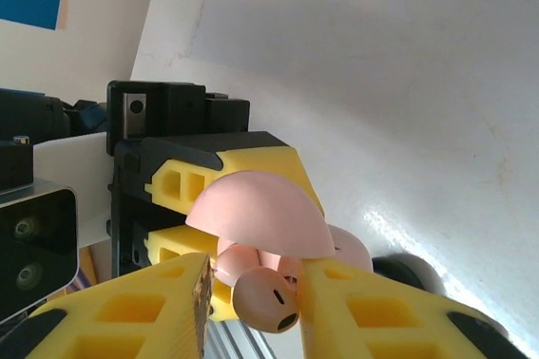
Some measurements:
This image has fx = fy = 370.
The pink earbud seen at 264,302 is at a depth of 9 centimeters.
